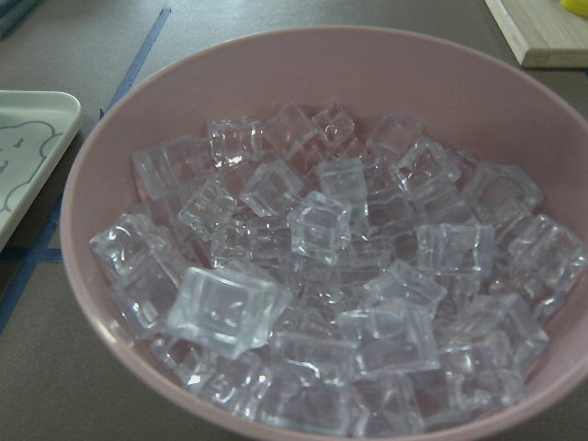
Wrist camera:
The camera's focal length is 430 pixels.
Estimate the distance from the camera to the surface at (84, 20). Use cm.
Answer: 44.7
Has the surface at (522, 412) got more than 18cm of space between it and the camera? Return a boolean.
Answer: False
Which is the more faraway one, the surface at (574, 428) or the surface at (172, 299)?
Answer: surface at (574, 428)
Next, the distance between the surface at (172, 299) and the surface at (97, 127). Use cm.
Answer: 7.9
Identify whichever of the surface at (263, 187) and the surface at (477, 258) lies farther from the camera.
Answer: surface at (263, 187)
Could you work out the distance between the surface at (84, 20) and the surface at (522, 412) (cm)?
Answer: 51.0
distance camera the surface at (97, 127)
Use cm.
Answer: 17.7
